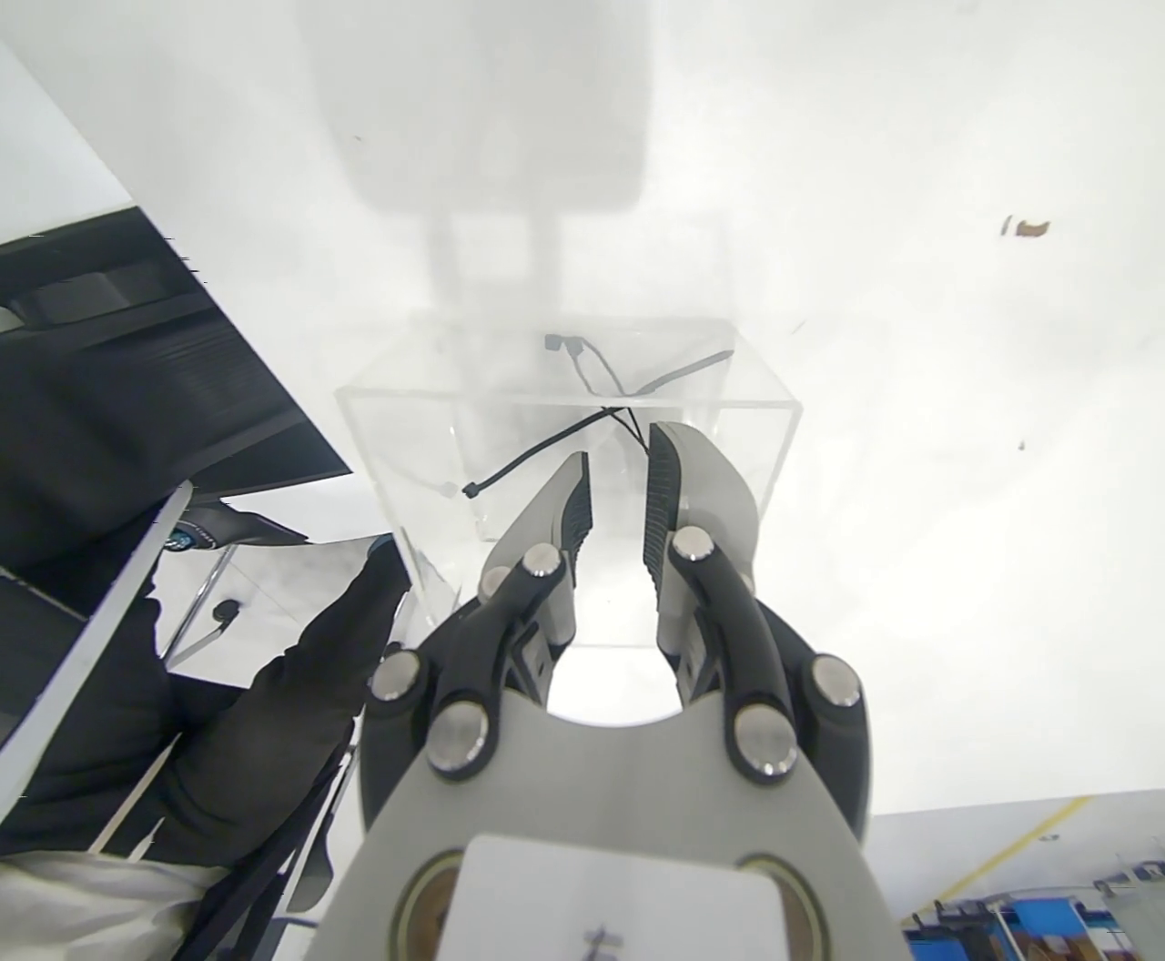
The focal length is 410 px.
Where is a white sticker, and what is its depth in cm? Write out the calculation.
Pixel: (523, 899)
Endpoints: (453, 898), (779, 898)
Span in the image = 779 - 453 = 326 px
True span: about 3.6 cm
Distance = focal length * true span / span in the image = 410 * 3.6 / 326 = 4.5 cm
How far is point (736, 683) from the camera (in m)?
0.06
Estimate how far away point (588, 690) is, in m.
0.24
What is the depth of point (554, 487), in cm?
10.3
